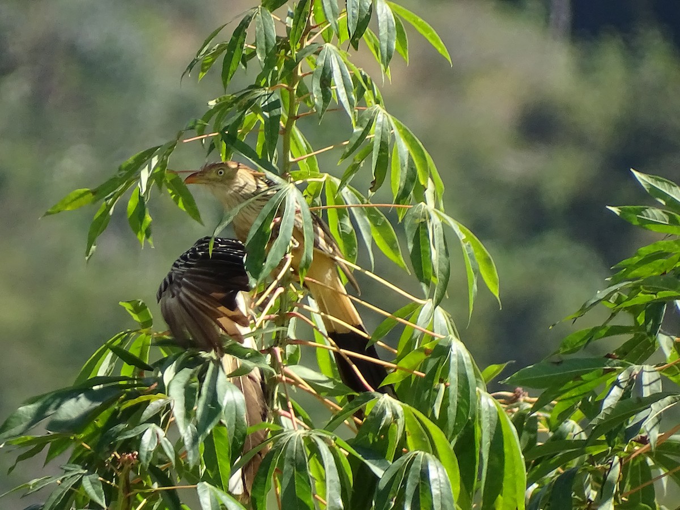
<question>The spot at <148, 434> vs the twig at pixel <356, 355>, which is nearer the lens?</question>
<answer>The spot at <148, 434> sits closer.</answer>
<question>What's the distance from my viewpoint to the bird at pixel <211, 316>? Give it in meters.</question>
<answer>Roughly 1.298 m.</answer>
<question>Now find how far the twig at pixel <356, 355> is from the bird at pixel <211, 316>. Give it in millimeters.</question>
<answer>Close to 182 mm.</answer>
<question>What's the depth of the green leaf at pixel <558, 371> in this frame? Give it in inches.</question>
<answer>Roughly 46.6 in.</answer>
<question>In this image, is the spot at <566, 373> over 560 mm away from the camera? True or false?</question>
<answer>true</answer>
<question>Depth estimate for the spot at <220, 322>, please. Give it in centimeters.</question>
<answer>Roughly 129.5 cm.</answer>
